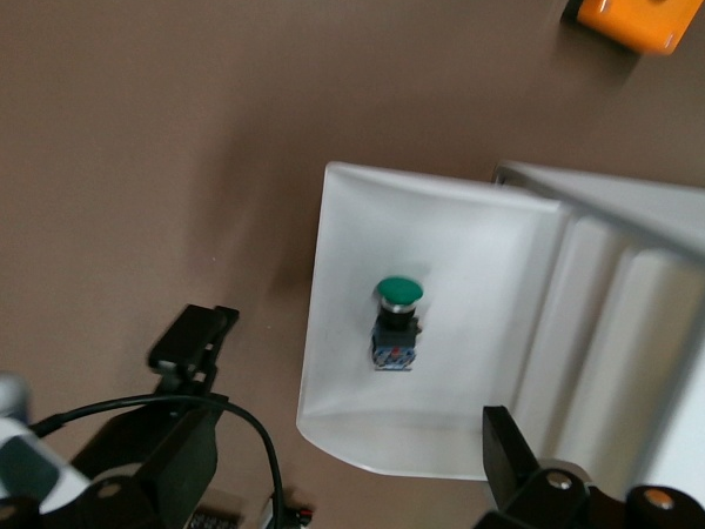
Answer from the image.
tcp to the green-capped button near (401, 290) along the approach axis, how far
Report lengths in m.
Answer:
0.25 metres.
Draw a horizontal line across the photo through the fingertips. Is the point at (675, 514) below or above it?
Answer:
Below.
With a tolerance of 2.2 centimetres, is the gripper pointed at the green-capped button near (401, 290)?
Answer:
No.
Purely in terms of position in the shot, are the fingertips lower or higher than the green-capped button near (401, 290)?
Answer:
Lower.
